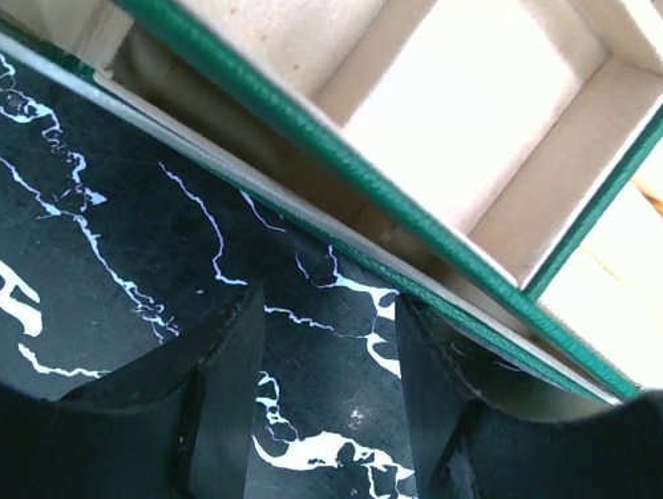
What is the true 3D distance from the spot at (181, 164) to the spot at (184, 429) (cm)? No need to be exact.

Estimated: 11 cm.

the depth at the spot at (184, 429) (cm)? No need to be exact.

7 cm, roughly.

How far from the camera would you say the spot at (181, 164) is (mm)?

The camera is 168 mm from the spot at (181, 164).

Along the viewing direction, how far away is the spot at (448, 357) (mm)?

Around 94 mm.

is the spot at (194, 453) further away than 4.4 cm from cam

yes

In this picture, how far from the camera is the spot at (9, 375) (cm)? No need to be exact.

Around 17 cm.

